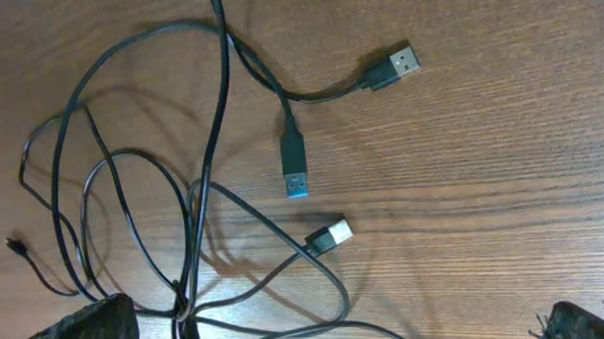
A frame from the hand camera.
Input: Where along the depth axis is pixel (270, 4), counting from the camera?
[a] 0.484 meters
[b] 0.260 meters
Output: b
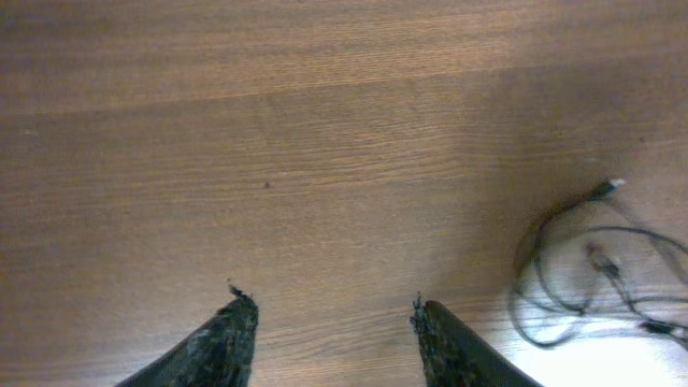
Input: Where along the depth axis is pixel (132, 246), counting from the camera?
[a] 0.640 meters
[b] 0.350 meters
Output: b
